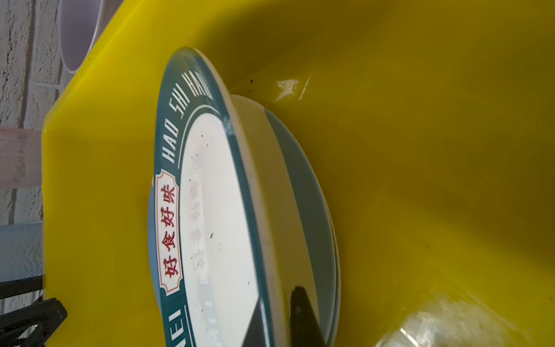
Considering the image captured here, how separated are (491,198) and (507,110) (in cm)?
3.5

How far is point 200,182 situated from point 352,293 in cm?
10.4

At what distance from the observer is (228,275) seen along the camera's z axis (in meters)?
0.152

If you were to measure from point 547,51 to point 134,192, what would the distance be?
0.309 meters

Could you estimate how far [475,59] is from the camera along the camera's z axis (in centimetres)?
11.6

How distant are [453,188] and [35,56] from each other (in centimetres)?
66.1

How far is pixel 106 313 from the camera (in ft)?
0.822

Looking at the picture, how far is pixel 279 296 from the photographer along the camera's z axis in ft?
0.231

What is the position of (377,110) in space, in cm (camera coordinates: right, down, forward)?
(5.3, -3.2, 14.6)

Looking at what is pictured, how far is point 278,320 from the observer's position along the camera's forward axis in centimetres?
6.9

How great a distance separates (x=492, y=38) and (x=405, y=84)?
0.123ft

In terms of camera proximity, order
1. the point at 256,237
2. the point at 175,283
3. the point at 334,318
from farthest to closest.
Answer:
the point at 175,283 > the point at 334,318 > the point at 256,237

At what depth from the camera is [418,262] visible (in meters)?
0.138

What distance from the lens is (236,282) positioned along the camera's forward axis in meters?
0.144

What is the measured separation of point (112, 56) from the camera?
0.161 metres

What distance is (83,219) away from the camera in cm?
25.1

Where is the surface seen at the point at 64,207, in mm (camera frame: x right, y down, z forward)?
(-179, 26, 243)

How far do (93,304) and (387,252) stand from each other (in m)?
0.239

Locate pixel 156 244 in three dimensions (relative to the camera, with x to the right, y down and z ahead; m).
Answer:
(-0.090, 0.048, 0.216)

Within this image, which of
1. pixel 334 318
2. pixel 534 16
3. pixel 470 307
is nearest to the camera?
pixel 534 16

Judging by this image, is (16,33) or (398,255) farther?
(16,33)

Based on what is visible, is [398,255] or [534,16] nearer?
[534,16]

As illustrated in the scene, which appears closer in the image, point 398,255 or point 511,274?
point 511,274
